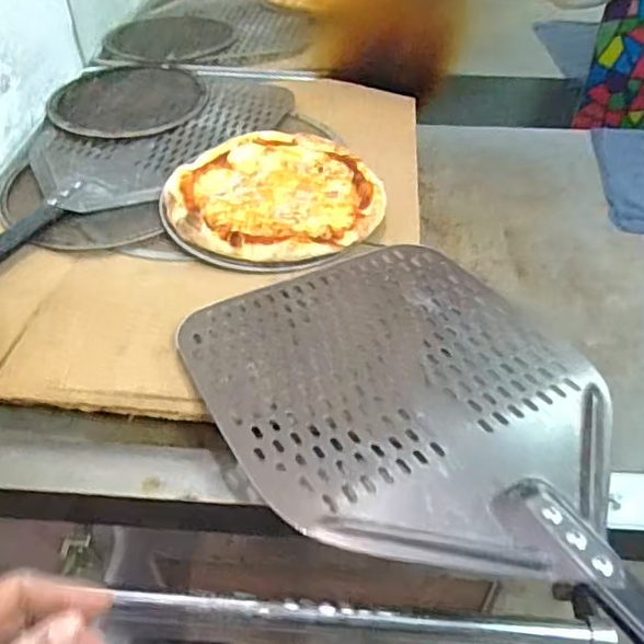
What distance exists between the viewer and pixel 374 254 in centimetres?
65.3

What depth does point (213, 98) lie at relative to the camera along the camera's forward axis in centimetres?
88.1

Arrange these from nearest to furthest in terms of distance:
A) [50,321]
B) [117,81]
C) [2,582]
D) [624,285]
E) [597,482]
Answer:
[2,582]
[597,482]
[50,321]
[624,285]
[117,81]

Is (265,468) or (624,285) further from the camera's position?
(624,285)

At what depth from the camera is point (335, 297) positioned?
60.5 cm

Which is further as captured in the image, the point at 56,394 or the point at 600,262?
the point at 600,262

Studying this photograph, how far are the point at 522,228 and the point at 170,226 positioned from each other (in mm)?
403

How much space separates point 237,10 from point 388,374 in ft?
2.799

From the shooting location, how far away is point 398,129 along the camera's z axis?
2.807 feet

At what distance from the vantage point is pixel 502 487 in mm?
421

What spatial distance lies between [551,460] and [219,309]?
31.2 cm

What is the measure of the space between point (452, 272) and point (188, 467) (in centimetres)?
31.4

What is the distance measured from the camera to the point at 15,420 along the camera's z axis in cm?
55.0

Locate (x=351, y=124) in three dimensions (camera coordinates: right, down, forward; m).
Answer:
(0.039, -0.266, 0.852)

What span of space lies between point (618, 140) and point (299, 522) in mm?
729

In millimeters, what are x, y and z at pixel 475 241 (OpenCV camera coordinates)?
(176, -92, 724)

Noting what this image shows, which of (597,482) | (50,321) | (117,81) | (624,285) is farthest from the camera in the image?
(117,81)

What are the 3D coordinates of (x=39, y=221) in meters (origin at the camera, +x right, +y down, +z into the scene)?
(-0.303, -0.108, 0.682)

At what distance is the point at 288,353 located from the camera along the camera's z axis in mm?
546

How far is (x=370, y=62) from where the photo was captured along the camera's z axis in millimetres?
940

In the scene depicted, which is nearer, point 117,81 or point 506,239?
point 506,239

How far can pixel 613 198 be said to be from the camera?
2.520ft

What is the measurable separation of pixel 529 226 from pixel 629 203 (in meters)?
0.129
